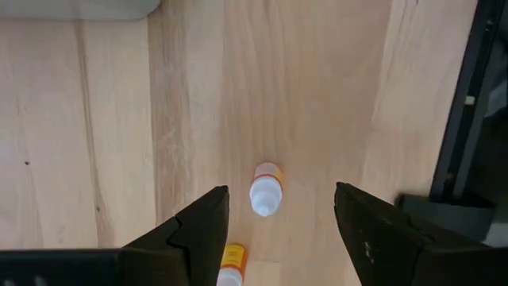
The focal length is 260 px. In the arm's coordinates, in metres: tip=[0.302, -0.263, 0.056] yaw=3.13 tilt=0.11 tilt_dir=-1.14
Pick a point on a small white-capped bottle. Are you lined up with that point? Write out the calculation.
Small white-capped bottle: pixel (267, 182)
Going straight down, the gripper lands at: (276, 153)
Offset right in the picture ≈ -0.006 m
Offset up in the picture ≈ -0.007 m
Picture right, in the arm's axes = (cos(yaw), sin(yaw)) = (cos(3.13), sin(3.13)) = (-1.000, 0.012)
Picture up, in the arm's axes = (-sin(yaw), cos(yaw)) = (-0.012, -1.000)
Move = offset right · picture right + offset up · picture up = -0.006 · (-1.000, 0.012) + (-0.007) · (-0.012, -1.000) = (0.006, 0.007) m
New position = tip + move = (0.302, -0.263) + (0.006, 0.007) = (0.308, -0.256) m
Length of the move = √(0.006² + 0.007²) = 0.009 m
Lined up (within 0.02 m)? 0.009 < 0.02, so yes
